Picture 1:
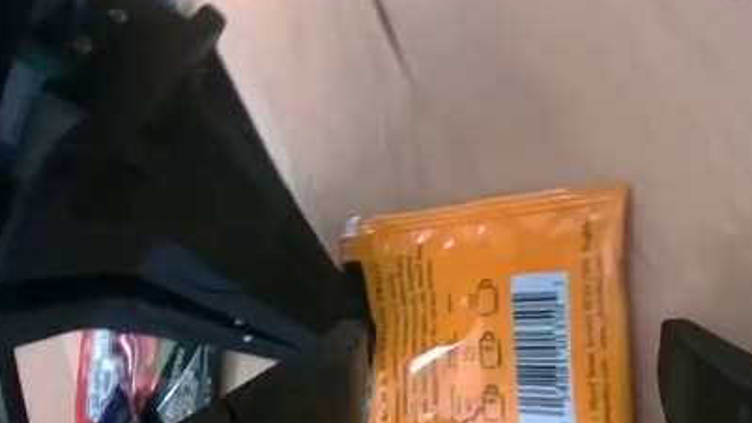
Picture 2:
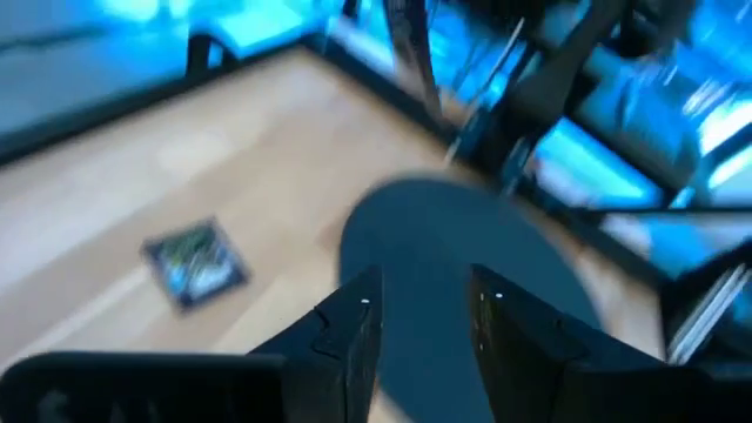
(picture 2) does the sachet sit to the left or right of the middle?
left

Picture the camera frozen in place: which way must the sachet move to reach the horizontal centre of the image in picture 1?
left

